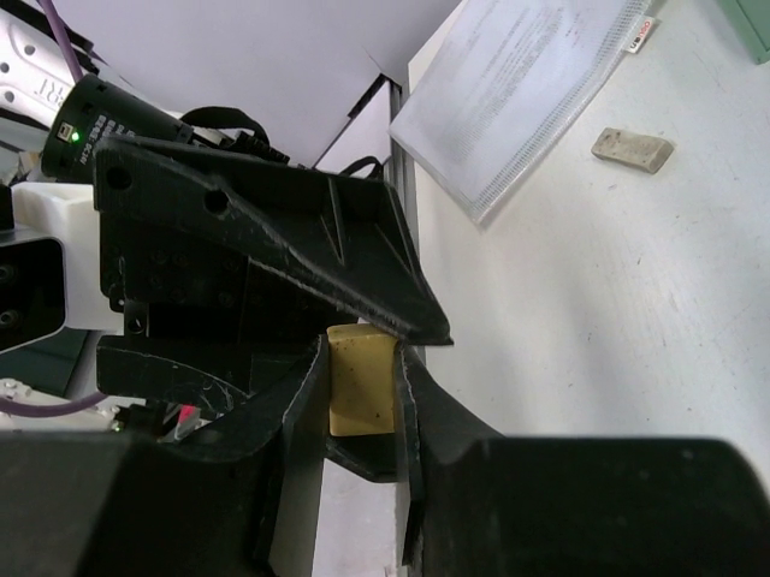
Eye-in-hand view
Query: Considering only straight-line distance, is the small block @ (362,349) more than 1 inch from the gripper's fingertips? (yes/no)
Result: no
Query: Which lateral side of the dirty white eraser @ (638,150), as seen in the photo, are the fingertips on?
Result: left
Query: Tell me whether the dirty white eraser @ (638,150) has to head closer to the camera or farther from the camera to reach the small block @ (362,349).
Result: closer
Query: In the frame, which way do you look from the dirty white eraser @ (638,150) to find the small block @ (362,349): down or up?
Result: down
